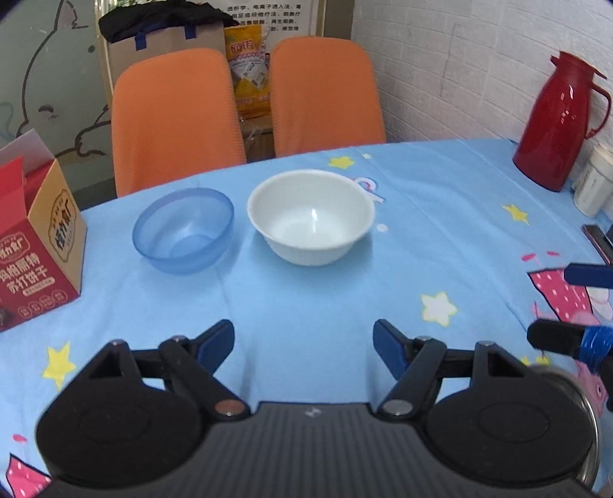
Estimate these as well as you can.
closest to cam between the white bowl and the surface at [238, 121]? The white bowl.
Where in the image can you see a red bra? Red bra not found.
